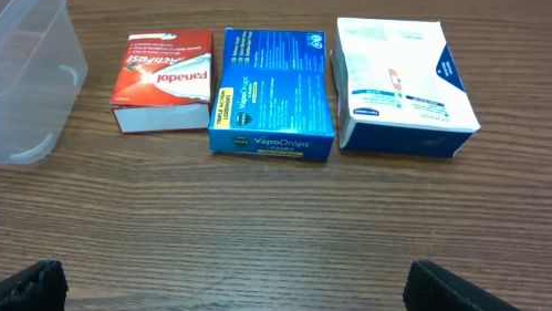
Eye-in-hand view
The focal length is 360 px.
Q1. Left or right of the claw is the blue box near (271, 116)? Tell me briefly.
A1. The blue box near (271, 116) lies to the gripper's right.

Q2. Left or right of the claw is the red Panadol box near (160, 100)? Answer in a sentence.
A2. The red Panadol box near (160, 100) lies to the gripper's left.

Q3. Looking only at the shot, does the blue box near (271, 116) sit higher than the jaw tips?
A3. Yes.

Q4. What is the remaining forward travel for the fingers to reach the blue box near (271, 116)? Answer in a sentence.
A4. The axial distance from the jaws to the blue box near (271, 116) is 15.3cm.

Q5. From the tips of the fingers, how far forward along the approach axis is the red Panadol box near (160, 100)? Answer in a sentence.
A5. Counting only the direction the gripper points, the red Panadol box near (160, 100) is ahead of the jaw tips by 17.1cm.

